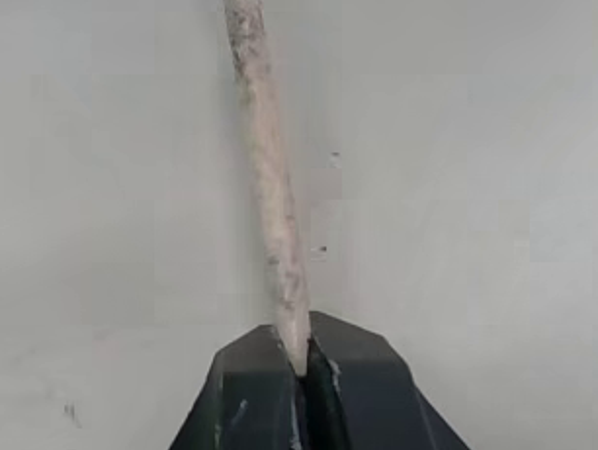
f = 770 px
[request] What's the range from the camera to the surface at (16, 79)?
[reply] About 11.2 cm
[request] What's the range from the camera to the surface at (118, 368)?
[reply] About 10.1 cm
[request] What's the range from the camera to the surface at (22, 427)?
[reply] About 9.7 cm
